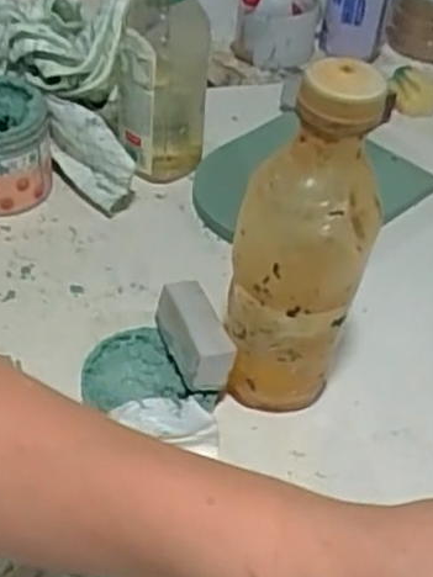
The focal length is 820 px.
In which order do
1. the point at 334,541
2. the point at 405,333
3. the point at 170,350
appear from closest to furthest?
the point at 334,541, the point at 170,350, the point at 405,333

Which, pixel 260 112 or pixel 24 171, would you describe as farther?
pixel 260 112

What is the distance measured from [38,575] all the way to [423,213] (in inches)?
16.01

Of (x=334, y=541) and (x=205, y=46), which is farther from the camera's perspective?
(x=205, y=46)

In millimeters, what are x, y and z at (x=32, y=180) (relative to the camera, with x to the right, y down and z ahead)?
(-139, -82, 619)

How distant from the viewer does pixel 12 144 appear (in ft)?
1.949

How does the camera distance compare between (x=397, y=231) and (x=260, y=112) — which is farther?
(x=260, y=112)

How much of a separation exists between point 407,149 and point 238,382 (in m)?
0.302

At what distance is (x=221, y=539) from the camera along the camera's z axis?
23.5cm

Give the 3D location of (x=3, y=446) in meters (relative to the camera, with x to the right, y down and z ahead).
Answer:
(-0.070, 0.052, 0.263)

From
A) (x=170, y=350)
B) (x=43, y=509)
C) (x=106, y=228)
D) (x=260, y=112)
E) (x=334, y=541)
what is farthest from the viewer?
(x=260, y=112)

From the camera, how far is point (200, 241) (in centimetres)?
62.8

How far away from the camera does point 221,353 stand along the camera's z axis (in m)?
0.478

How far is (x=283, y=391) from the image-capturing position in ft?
1.603

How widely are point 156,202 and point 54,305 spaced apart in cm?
13.9

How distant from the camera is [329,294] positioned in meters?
0.434

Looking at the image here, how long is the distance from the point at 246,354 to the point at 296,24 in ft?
1.534

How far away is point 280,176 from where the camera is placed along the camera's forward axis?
1.367 feet

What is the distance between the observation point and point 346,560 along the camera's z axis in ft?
0.733

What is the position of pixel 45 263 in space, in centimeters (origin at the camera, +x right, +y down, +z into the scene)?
(-12.5, -1.8, 59.3)

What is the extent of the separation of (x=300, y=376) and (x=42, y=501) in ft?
0.811

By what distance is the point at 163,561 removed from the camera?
24.6 cm

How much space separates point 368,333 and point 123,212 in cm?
20.9
